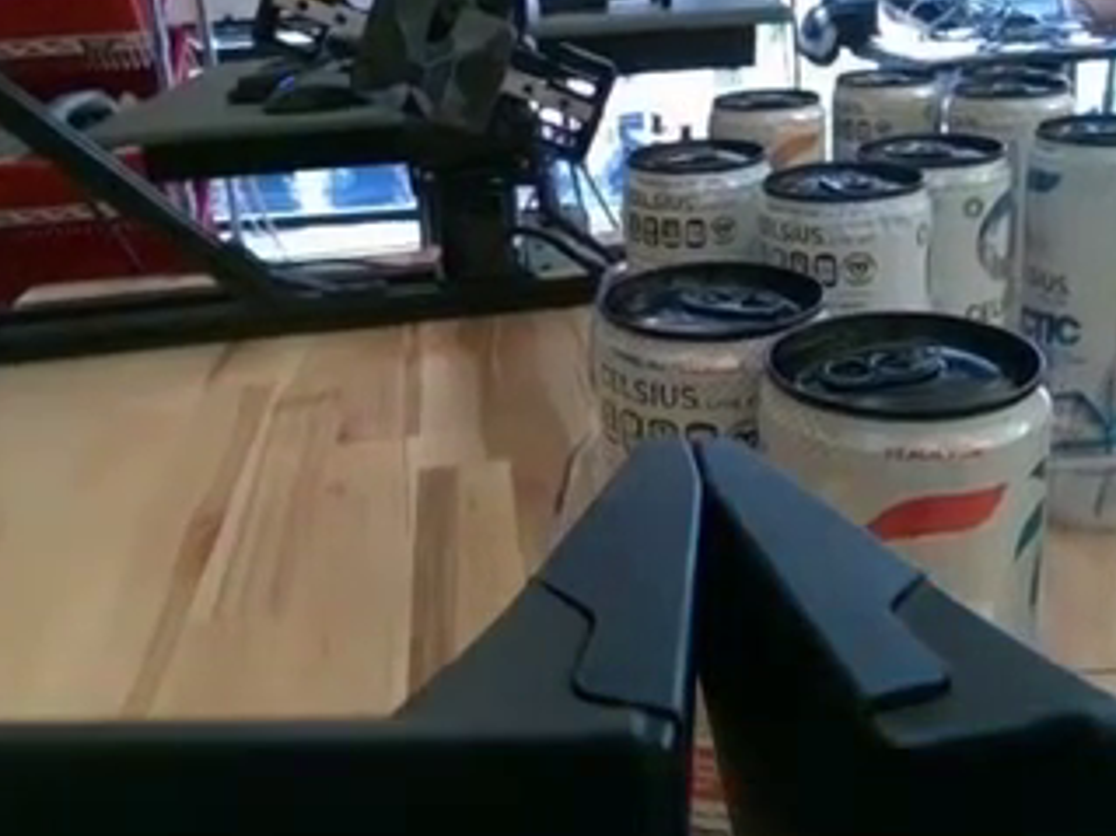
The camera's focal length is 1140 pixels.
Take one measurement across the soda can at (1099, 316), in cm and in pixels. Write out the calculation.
Physical span ~ 16.1 cm
Edges: (1087, 526), (1111, 117)
Span in the image = sqrt((1111 - 1087)**2 + (526 - 117)**2) = 410 px
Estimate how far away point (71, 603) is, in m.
0.456
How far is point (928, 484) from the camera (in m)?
0.199
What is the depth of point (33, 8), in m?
2.223
